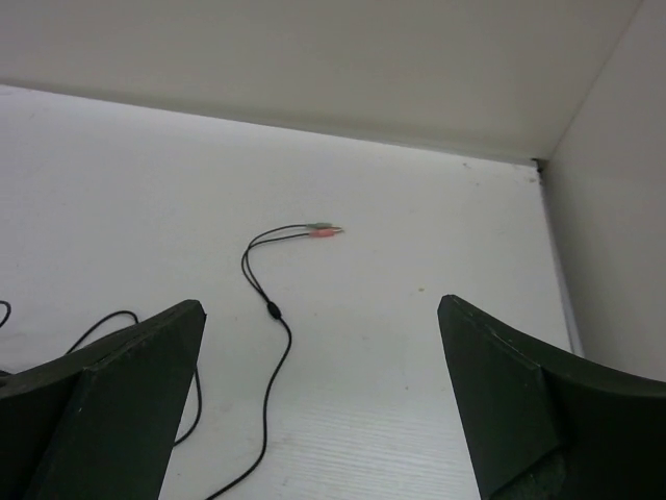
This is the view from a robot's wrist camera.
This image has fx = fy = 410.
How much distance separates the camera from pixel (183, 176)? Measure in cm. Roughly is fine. approximately 58 centimeters
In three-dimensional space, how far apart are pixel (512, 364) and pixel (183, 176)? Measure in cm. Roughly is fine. approximately 57 centimeters
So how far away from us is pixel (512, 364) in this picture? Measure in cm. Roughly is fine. approximately 9 centimeters
